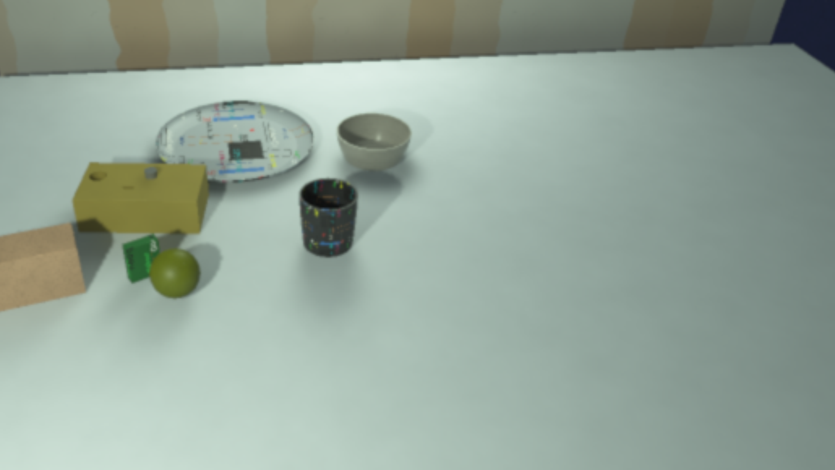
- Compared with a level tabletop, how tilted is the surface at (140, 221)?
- ~90 deg.
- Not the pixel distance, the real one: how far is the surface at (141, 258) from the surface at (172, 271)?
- ~6.3 centimeters.
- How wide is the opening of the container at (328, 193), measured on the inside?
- ~6.7 centimeters.
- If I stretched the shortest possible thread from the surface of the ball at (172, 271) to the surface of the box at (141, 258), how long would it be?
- ~1.3 centimeters.
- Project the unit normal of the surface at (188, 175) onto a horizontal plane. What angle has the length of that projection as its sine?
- ~0 deg.
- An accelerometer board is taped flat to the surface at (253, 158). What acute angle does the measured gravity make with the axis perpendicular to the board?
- ~0 deg.
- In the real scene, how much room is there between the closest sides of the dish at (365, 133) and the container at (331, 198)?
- ~13.1 centimeters.
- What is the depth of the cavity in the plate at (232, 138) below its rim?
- ~1.4 centimeters.
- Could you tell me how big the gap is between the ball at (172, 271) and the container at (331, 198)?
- ~13.6 centimeters.
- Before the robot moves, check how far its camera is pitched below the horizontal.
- ~37 deg.
